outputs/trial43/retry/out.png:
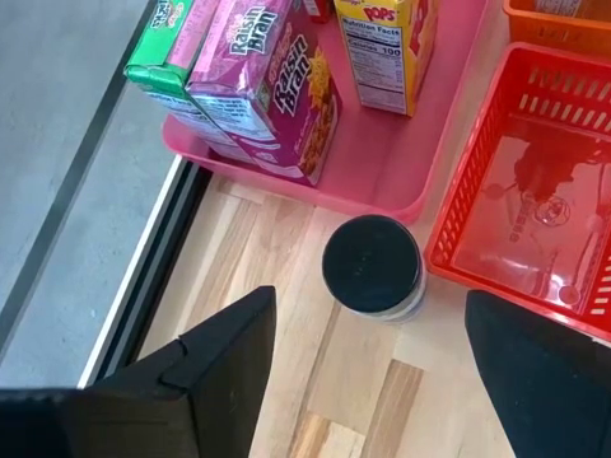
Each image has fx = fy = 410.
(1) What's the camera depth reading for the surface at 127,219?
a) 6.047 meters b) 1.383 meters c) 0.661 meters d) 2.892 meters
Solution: b
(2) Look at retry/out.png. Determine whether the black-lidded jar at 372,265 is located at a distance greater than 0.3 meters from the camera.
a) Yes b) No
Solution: b
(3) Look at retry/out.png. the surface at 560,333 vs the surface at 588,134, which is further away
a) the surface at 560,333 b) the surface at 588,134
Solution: b
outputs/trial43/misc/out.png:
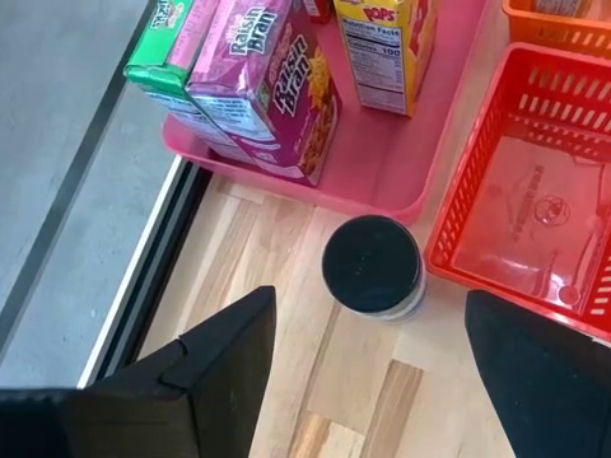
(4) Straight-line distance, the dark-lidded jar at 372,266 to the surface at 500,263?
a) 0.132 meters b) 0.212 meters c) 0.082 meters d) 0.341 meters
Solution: a
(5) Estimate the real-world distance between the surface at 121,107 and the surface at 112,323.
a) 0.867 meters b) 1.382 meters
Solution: b
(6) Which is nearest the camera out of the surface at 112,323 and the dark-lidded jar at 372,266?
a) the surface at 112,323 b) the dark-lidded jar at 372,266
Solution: b
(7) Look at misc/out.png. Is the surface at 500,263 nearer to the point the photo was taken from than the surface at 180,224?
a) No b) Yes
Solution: b
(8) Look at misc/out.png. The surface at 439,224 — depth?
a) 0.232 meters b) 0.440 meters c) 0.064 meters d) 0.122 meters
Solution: a
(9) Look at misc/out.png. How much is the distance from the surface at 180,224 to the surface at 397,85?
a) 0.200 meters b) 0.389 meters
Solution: a
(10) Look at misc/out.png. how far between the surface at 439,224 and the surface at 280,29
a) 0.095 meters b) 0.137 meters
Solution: b
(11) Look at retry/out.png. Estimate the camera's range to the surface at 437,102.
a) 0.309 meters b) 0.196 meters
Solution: a
